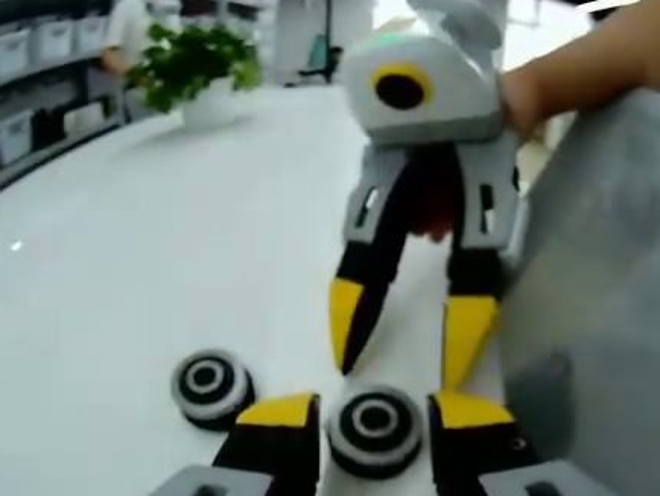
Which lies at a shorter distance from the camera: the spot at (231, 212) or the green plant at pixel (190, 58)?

spot at (231, 212)

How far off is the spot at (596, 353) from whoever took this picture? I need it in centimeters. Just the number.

12.9

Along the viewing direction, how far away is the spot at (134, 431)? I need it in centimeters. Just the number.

13.2

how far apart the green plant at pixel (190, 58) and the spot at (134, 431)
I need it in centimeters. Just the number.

73.8

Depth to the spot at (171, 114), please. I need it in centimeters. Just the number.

110.0

